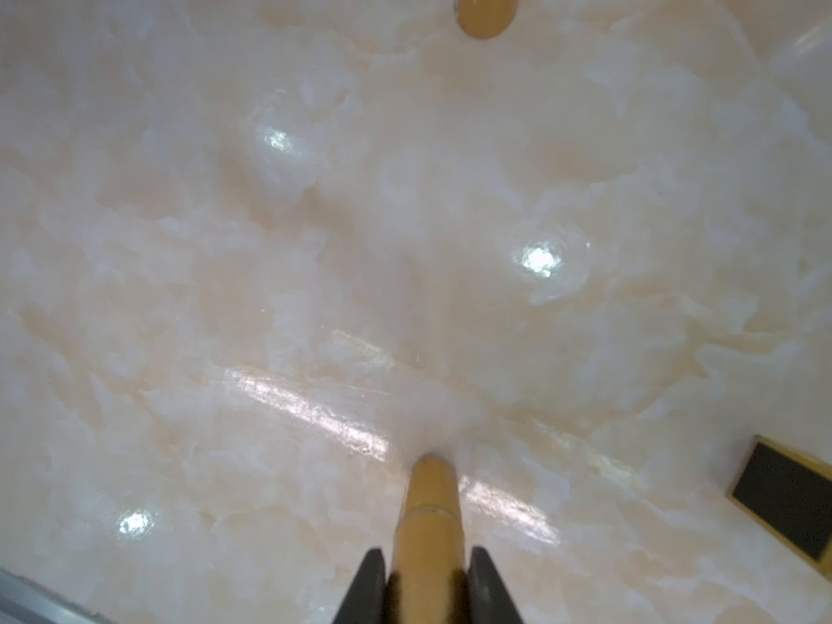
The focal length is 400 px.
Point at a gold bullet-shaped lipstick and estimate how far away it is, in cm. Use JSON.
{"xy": [425, 603], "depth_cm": 7.9}
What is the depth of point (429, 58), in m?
0.126
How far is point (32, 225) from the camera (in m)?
0.143
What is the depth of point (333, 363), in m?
0.141
